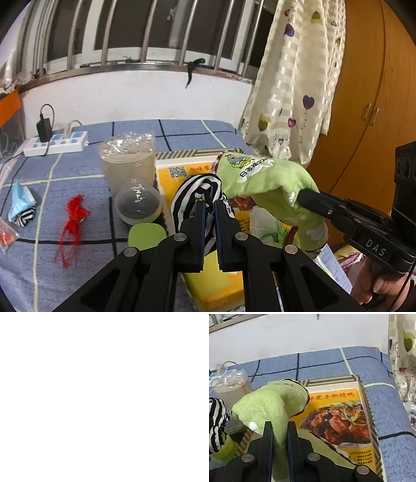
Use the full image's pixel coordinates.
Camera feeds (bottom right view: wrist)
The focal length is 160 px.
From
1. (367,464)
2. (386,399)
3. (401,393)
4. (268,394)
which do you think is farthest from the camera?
(401,393)

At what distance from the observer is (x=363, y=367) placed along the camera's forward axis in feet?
1.497

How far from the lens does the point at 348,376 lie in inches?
15.00

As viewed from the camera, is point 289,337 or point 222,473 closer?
point 222,473

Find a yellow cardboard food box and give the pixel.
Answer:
(340, 416)

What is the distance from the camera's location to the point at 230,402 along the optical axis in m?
0.299

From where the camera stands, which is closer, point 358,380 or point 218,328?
point 358,380

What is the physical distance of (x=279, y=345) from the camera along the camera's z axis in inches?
24.25

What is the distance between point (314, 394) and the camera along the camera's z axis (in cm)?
39.3

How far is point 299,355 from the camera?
1.921ft

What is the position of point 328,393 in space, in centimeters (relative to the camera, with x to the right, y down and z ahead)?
(3.9, -0.9, 38.6)

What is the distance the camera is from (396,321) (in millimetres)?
516

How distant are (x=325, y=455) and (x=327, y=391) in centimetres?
28.4

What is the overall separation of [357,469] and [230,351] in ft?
2.382

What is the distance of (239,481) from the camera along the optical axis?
2.31 inches

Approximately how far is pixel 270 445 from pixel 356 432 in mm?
221

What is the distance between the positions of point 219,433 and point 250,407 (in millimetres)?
73

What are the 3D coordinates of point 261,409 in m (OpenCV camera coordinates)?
(-0.040, 0.009, 0.120)
